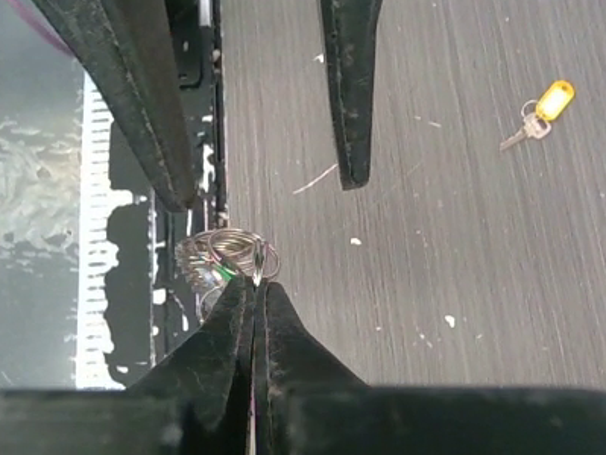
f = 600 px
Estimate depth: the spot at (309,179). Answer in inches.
21.9
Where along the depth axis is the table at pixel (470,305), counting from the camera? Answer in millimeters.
529
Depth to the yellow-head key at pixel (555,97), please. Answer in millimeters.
572
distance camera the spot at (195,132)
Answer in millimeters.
567
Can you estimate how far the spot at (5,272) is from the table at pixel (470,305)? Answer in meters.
0.418
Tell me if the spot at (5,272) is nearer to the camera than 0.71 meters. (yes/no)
yes
